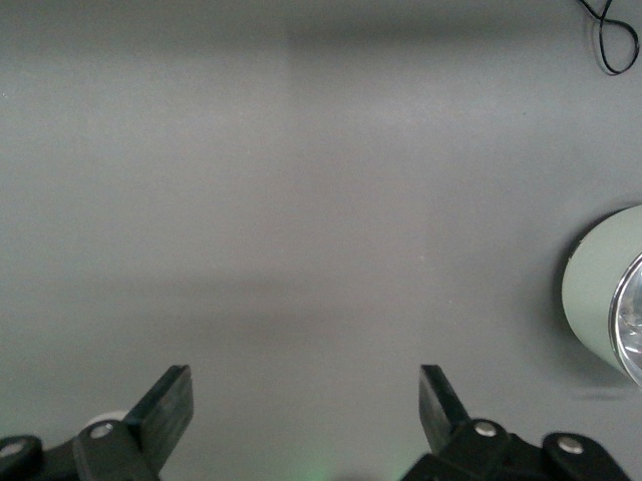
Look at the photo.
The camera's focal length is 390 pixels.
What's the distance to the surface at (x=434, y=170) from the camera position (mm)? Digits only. 573
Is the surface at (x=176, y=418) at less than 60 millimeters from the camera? no
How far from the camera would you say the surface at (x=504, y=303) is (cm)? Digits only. 60.5
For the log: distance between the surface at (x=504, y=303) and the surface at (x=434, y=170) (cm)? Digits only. 23.5
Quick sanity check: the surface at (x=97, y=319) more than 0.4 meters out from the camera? yes
